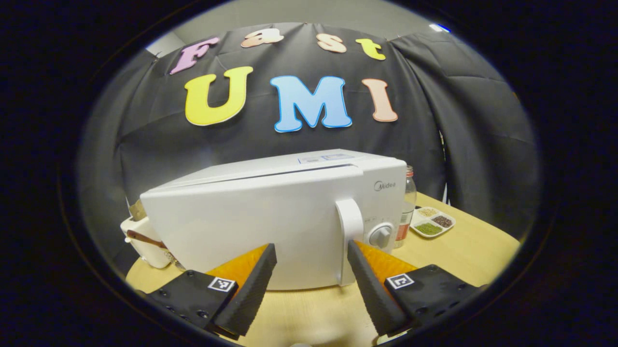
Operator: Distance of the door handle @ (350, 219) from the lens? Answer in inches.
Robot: About 5.7 in
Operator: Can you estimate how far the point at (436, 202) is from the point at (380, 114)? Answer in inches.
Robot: About 22.6 in
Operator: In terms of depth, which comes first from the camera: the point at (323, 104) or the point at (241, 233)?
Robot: The point at (241, 233)
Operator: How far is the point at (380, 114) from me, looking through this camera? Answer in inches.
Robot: About 27.9 in
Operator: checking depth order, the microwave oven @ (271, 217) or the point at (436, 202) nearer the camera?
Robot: The microwave oven @ (271, 217)
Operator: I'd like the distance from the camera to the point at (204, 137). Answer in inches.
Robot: About 20.6 in
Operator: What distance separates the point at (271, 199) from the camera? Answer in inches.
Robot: About 6.2 in
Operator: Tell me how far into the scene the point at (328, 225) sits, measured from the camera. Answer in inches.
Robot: About 6.9 in
